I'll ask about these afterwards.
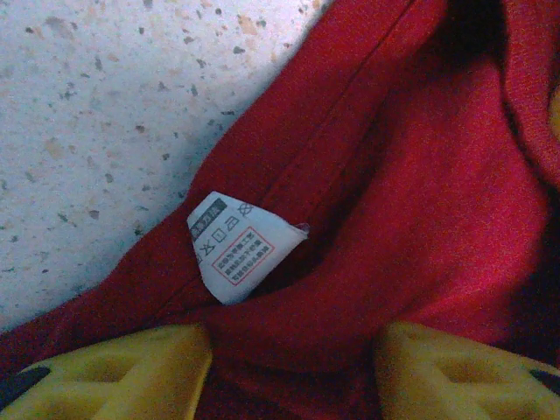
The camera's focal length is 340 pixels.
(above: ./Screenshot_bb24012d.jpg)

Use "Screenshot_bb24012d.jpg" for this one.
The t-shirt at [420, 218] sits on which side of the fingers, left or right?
Looks like right.
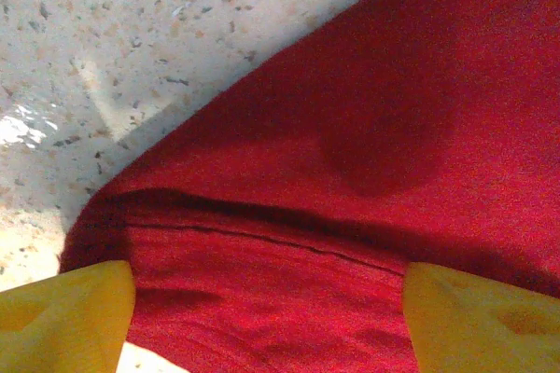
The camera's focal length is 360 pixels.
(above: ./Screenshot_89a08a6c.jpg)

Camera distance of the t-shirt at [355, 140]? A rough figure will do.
Close to 4 inches.
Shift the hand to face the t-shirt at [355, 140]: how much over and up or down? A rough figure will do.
Shift it 1 inch to the right and 1 inch up.
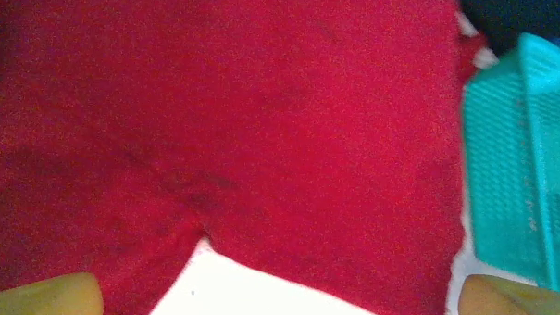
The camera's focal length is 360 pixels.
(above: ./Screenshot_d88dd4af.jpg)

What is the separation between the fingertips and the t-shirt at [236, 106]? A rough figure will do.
It's 8 inches.
